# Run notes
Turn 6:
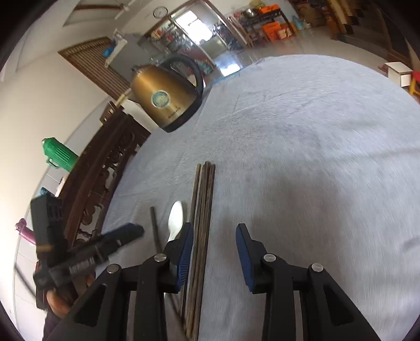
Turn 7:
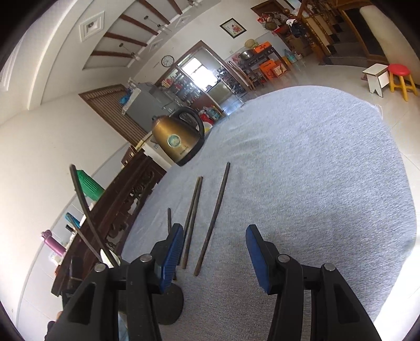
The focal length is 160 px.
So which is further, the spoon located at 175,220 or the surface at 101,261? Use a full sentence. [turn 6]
Between the spoon located at 175,220 and the surface at 101,261, the object deeper in the scene is the spoon located at 175,220.

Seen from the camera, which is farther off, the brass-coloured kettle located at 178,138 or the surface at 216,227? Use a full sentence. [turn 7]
Of the brass-coloured kettle located at 178,138 and the surface at 216,227, the one sitting further away is the brass-coloured kettle located at 178,138.

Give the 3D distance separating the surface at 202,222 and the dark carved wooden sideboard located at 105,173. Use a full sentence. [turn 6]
The Euclidean distance from the surface at 202,222 to the dark carved wooden sideboard located at 105,173 measures 22.6 inches.

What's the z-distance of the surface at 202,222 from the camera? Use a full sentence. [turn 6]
Along the camera's viewing axis, the surface at 202,222 is 7.6 inches out.

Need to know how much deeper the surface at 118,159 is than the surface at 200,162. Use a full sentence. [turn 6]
Along the optical axis, the surface at 118,159 is offset behind the surface at 200,162 by 14.6 inches.

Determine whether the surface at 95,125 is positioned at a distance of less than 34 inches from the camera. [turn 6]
no

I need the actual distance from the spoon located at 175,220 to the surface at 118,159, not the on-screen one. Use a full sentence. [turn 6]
As the crow flies, the spoon located at 175,220 to the surface at 118,159 is 23.0 inches.

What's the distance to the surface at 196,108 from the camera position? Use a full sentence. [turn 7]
Relative to the camera, the surface at 196,108 sits at a depth of 166.8 inches.

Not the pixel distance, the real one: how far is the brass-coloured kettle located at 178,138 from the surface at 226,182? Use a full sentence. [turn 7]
The direct distance between the brass-coloured kettle located at 178,138 and the surface at 226,182 works out to 14.5 inches.

